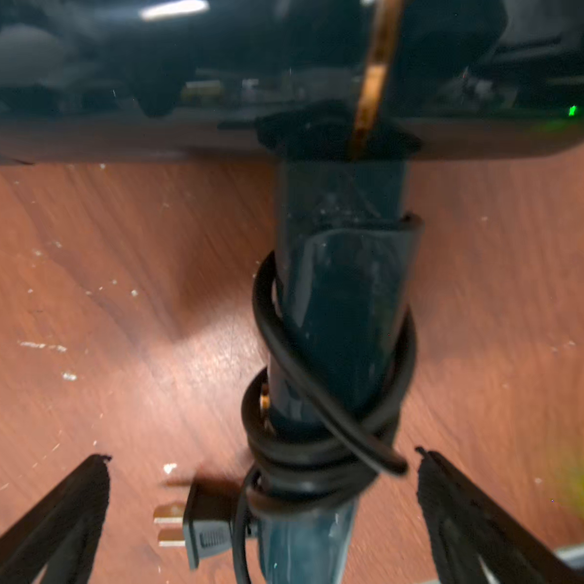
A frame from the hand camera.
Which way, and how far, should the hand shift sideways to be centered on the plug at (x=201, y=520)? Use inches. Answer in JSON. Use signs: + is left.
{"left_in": 1.1}
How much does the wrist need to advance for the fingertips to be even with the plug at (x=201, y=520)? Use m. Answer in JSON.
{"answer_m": 0.019}
